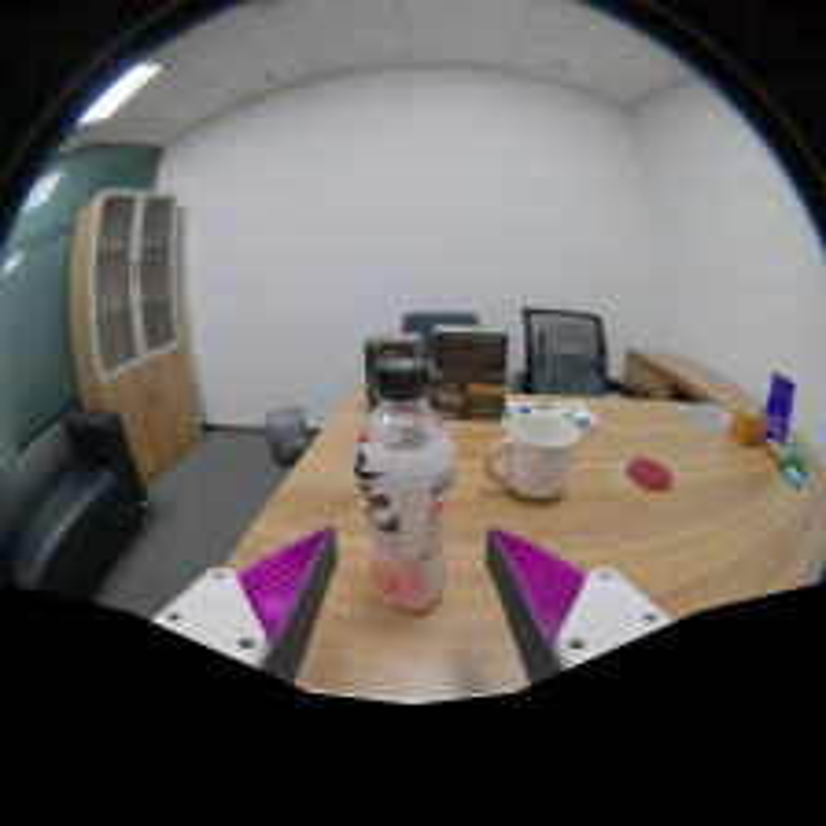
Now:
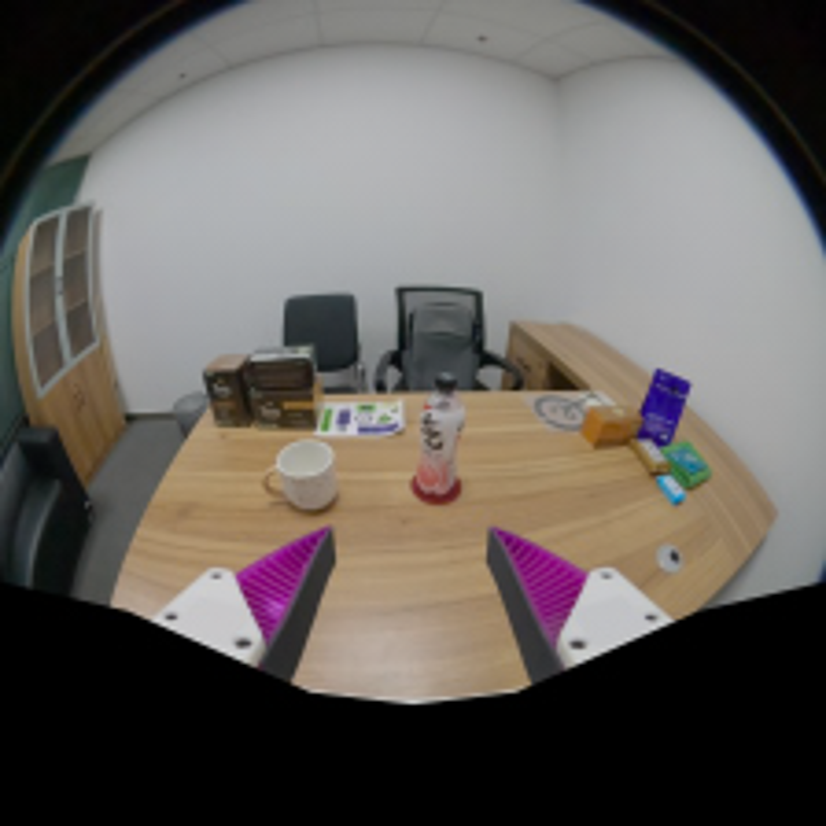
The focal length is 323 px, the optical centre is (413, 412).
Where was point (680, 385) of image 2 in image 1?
[789, 387]
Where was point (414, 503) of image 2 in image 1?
[638, 490]
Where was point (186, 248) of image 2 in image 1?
[289, 255]
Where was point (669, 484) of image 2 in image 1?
[792, 473]
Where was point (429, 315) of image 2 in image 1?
[559, 336]
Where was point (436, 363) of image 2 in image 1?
[568, 384]
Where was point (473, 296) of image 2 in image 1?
[594, 322]
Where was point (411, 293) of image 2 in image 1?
[535, 315]
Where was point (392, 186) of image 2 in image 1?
[506, 209]
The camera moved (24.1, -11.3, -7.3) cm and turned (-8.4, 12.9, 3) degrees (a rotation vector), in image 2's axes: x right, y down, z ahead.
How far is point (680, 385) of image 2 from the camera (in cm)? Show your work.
Same point in image 1: (789, 387)
Lens distortion: too large to triangulate
Depth ≈ 60.9 cm
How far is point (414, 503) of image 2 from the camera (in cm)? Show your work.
Same point in image 1: (638, 490)
Lens distortion: too large to triangulate
Depth ≈ 52.7 cm
